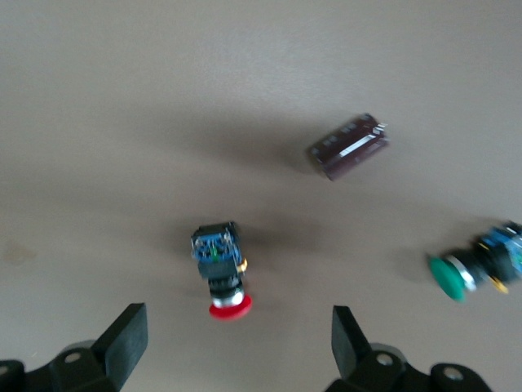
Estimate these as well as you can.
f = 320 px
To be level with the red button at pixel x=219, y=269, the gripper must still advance ten centimetres.
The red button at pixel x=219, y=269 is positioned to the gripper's left.
